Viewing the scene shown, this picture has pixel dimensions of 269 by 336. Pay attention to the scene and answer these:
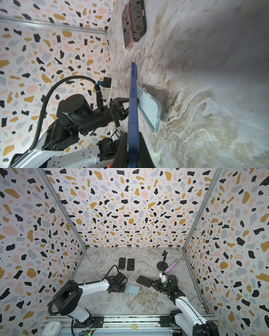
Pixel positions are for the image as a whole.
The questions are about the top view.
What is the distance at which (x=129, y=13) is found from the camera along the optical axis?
348 mm

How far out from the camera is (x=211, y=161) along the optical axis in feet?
0.475

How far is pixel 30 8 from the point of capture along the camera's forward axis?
0.557 metres

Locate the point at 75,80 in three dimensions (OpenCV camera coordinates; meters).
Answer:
(-0.451, -0.017, 0.741)

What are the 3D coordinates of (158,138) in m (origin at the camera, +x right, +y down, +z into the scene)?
(0.070, 0.146, 0.264)

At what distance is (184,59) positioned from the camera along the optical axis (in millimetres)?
174

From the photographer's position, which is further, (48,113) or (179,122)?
(48,113)

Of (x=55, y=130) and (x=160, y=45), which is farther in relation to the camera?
(x=55, y=130)

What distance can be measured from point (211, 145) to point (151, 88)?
164mm

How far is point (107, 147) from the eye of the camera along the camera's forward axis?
46.4cm

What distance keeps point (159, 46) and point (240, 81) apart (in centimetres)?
16.0

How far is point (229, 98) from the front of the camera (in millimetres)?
121

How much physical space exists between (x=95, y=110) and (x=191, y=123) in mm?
263

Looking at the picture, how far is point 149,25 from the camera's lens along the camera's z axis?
26.4 centimetres

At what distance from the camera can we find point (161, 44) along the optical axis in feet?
0.732

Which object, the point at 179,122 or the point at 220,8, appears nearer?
the point at 220,8

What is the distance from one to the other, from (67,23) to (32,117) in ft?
2.183
